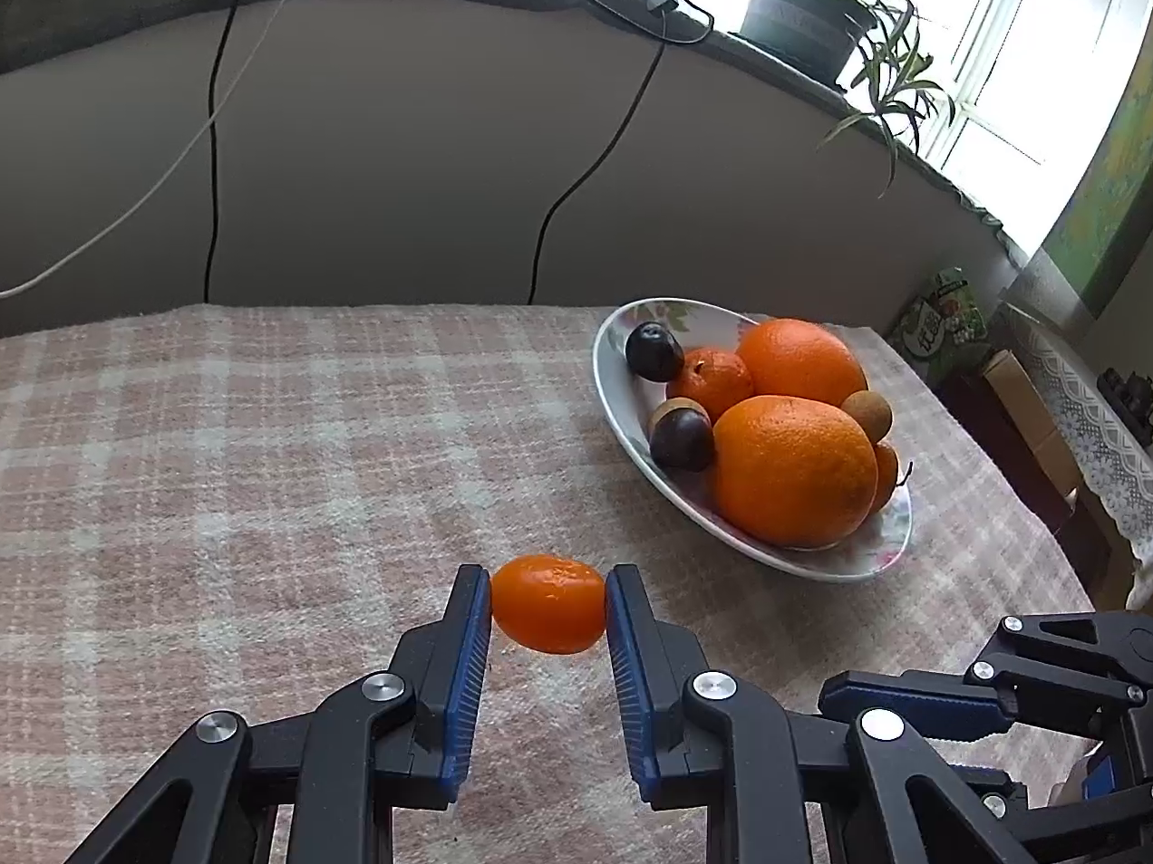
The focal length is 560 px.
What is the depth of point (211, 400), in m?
0.19
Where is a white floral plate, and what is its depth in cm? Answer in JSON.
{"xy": [750, 539], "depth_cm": 19.9}
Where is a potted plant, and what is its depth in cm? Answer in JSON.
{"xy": [809, 9], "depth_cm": 39.0}
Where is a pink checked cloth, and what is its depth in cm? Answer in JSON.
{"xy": [152, 489], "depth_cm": 15.7}
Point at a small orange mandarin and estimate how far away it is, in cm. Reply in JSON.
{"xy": [548, 604], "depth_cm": 11.9}
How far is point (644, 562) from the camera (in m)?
0.21
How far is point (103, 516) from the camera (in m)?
0.14
